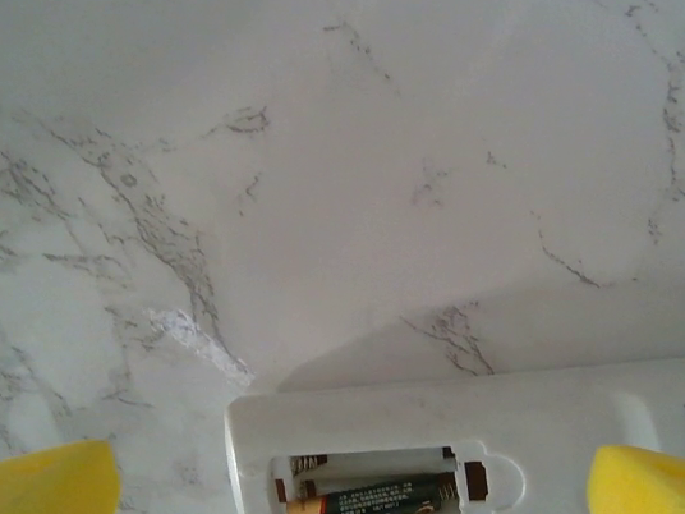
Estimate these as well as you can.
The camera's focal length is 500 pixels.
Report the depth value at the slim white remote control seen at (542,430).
about 0.13 meters
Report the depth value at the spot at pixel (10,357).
about 0.18 meters
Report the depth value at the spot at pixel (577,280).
about 0.14 meters
